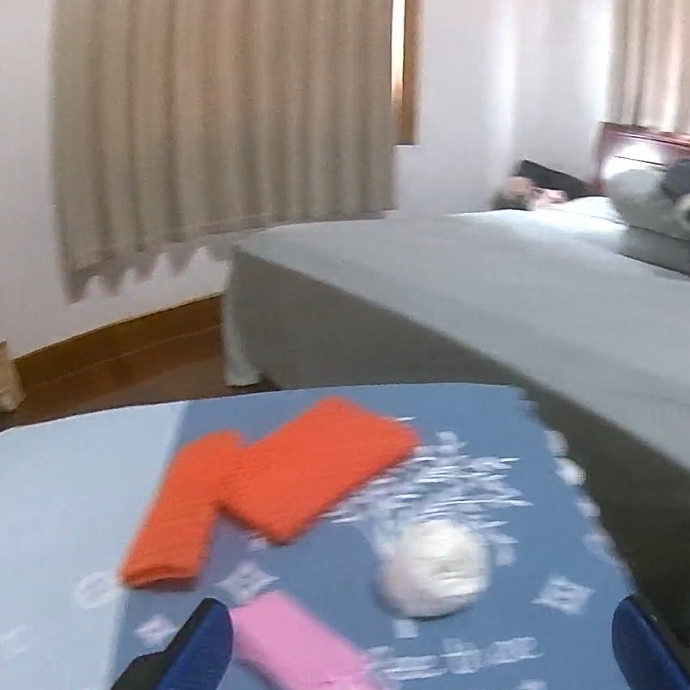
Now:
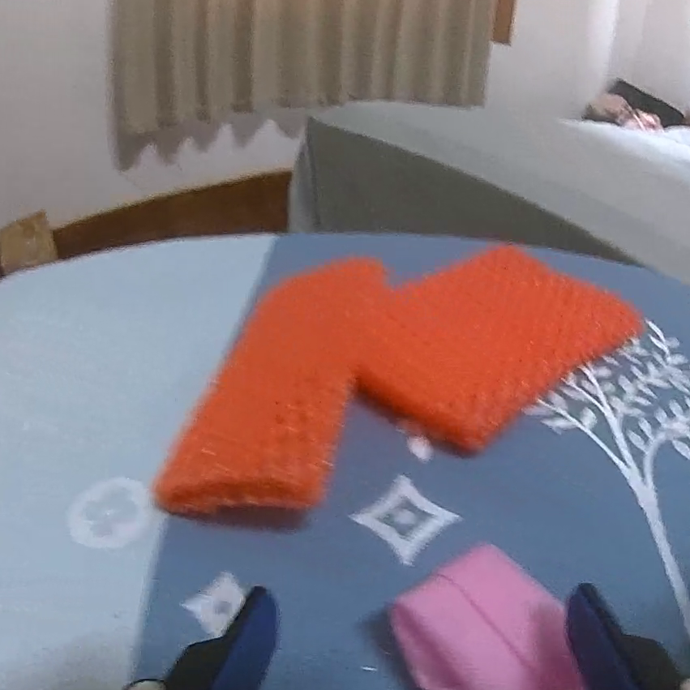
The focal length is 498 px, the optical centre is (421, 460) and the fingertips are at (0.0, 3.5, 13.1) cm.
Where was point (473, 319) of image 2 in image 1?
[294, 460]
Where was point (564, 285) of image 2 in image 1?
[367, 421]
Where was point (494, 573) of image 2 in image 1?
[277, 602]
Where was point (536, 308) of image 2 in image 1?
[342, 443]
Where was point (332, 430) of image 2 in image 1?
[207, 537]
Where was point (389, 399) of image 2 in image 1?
[238, 517]
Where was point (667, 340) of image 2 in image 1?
[457, 444]
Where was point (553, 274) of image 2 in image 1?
[360, 413]
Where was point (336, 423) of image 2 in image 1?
[209, 533]
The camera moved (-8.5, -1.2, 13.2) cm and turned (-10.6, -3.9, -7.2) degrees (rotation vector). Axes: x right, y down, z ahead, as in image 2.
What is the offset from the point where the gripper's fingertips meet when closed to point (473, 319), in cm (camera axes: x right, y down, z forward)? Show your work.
Same point in image 1: (294, 460)
Lens distortion: small
Without the rotation = (294, 460) rotated by (10.6, 3.9, 7.2) degrees = (334, 354)
Shift in x = 334 - 473 = -139 px
Pixels from centre = 334 - 421 = -87 px
Depth = (focal length * move right - pixels from centre * move ahead) / shift = (498 * (-8.5) - (-87) * 13.2) / (-139) = (-4233 - (-1148.4)) / (-139) = -3084.6 / (-139) = 22.2 cm
Right of the camera: about 2.4 cm
Down from the camera: about -6.5 cm
Offset = (right, down, depth) - fingertips = (2.4, -6.5, 22.2) - (0.0, 3.5, 13.1) = (2.4, -10.0, 9.1) cm
Is that point where the fingertips would close? no
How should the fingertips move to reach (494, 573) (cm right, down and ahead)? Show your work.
Same point in image 1: (277, 602)
Lens distortion: too large to triangulate
Depth by eye: about 13.2 cm
Right of the camera = (x - centre x) * depth / focal length = (494 - 421) * 13.2 / 498 = 1.9 cm
Down from the camera = (y - centre y) * depth / focal length = (573 - 460) * 13.2 / 498 = 3.0 cm
Offset = (right, down, depth) - fingertips = (1.9, 3.0, 13.2) - (0.0, 3.5, 13.1) = (1.9, -0.5, 0.1) cm
Is that point where the fingertips would close? maybe
